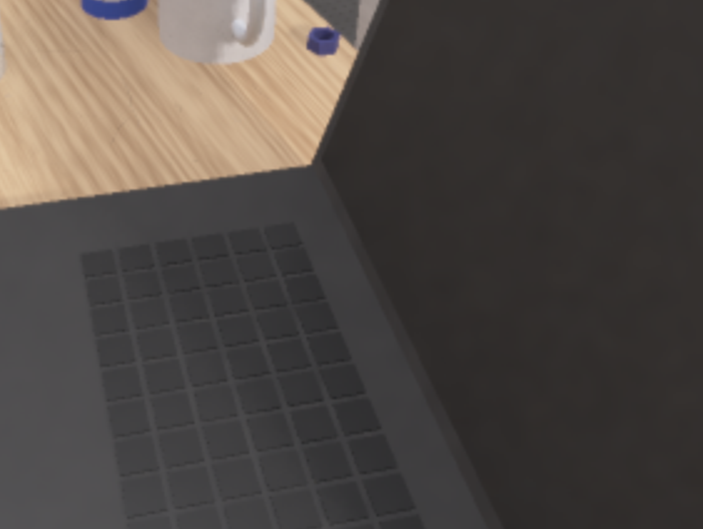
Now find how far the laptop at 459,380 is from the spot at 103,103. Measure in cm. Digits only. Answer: 29.8
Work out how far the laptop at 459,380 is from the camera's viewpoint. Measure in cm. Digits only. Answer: 44.2
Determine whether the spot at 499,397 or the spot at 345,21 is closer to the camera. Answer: spot at 499,397
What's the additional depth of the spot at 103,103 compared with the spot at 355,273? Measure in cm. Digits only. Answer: 10.0
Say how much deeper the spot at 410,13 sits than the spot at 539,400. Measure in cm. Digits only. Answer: 8.7
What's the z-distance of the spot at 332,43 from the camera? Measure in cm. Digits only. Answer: 66.8
